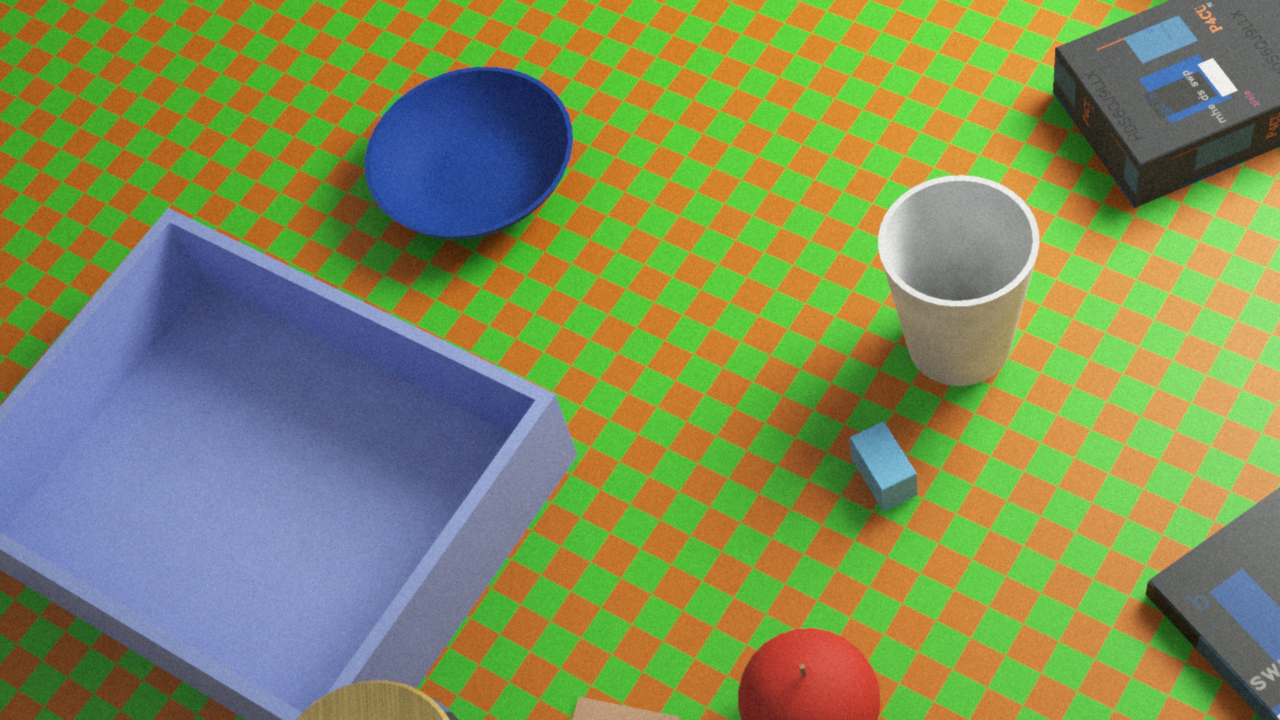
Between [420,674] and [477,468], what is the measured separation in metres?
0.119

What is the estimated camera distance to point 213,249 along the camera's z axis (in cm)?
104.8

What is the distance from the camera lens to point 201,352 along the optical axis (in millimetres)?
1079

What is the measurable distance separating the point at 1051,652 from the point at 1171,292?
0.714 feet

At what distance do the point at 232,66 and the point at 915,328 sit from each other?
0.493m

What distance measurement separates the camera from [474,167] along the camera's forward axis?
44.03 inches

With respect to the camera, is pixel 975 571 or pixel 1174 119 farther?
pixel 1174 119

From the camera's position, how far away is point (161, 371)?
1.076 m

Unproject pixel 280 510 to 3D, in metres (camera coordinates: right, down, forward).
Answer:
(-0.193, 0.081, 1.017)

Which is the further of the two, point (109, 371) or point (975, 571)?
point (109, 371)

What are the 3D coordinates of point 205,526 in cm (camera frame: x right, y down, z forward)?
(-23.3, 8.9, 101.8)

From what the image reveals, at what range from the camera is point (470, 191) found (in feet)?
3.640

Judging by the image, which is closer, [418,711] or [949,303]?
[418,711]

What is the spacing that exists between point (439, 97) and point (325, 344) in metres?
0.169

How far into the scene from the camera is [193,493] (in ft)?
3.381

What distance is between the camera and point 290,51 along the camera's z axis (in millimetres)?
1194

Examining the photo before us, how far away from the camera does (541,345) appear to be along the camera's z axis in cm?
105.1
